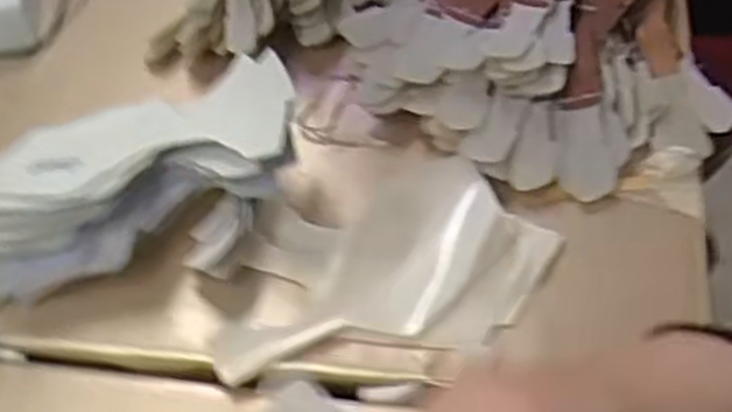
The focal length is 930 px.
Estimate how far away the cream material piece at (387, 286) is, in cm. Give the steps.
Edges: (221, 332), (540, 280)
True size: about 18.2 cm
Size in pixels = sqrt((540 - 221)^2 + (332 - 280)^2) = 323 px
Depth = focal length * true size / size in pixels = 930 * 18.2 / 323 = 52.4 cm
